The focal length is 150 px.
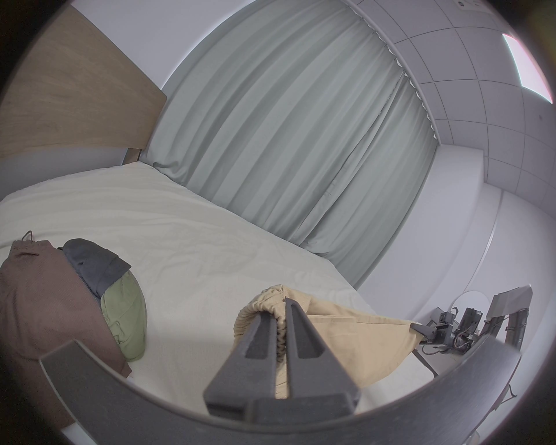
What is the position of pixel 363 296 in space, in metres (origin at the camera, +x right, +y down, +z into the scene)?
(1.191, 1.030, 1.788)

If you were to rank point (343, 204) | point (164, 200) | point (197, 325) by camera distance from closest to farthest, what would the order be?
point (197, 325) → point (164, 200) → point (343, 204)

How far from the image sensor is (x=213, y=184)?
3.362 ft

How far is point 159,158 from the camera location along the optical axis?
2.560 ft

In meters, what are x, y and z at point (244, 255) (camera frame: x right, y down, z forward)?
(-0.149, 0.148, 0.661)

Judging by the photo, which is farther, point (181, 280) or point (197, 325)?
point (181, 280)

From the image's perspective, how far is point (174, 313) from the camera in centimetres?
24.3

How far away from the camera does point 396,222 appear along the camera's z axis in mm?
1682

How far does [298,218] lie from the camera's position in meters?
1.346

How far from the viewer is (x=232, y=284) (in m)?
0.443

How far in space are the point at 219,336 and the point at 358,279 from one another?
2.115 meters

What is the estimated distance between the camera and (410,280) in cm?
149.2

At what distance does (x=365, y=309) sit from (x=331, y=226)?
80.1 cm

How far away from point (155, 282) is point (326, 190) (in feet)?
4.251

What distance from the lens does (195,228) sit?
1.943 feet

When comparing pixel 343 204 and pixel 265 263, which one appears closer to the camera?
pixel 265 263

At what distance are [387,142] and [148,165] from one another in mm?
2093

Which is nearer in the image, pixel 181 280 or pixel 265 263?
pixel 181 280

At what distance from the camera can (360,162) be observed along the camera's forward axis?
1.221 m

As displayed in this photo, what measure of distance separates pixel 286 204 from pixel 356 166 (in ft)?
2.393

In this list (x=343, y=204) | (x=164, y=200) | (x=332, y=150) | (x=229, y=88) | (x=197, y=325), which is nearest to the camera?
(x=197, y=325)

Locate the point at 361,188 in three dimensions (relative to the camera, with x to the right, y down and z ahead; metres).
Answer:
(0.823, -0.339, 1.341)

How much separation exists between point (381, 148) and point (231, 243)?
1.619 m
